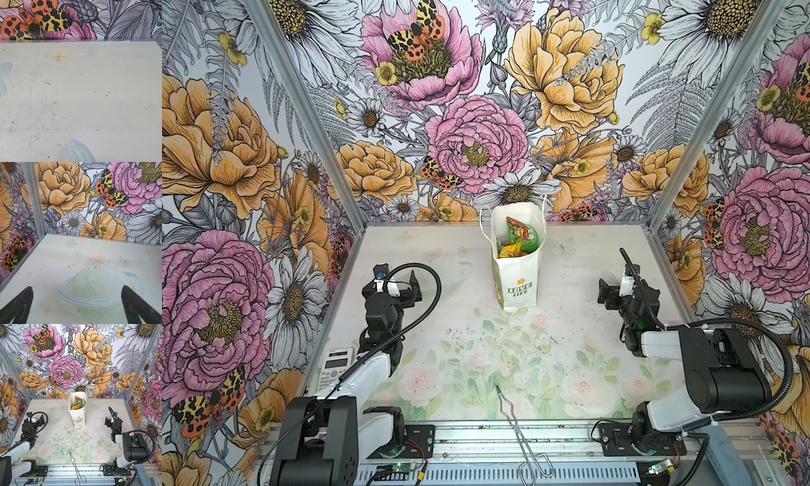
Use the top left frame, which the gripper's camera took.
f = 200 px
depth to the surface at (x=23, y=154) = 0.212m
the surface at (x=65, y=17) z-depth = 0.431m
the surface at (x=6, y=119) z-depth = 0.248m
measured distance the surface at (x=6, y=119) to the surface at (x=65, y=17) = 0.258m
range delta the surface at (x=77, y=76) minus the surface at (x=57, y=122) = 0.077m
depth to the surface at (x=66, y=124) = 0.253m
